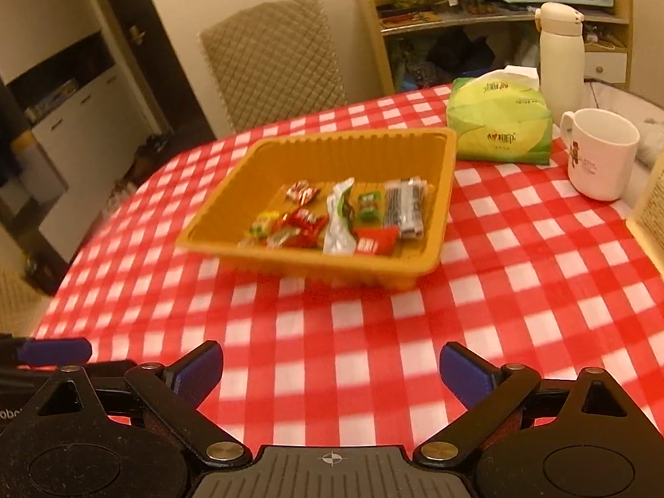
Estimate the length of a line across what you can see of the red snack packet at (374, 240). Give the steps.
Physical size ~ 3.9 cm
Edge pixels: (357, 240), (396, 240)
Size in the image = 396 - 357 = 39 px
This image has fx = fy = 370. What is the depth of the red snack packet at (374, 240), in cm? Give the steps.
Distance from the camera = focal length * physical size / size in the image = 370 * 3.9 / 39 = 37.0 cm
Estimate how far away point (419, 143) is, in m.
0.401
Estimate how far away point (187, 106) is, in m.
2.925
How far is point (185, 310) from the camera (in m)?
0.390
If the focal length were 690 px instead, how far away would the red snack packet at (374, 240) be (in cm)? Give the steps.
Distance from the camera = focal length * physical size / size in the image = 690 * 3.9 / 39 = 69.0 cm
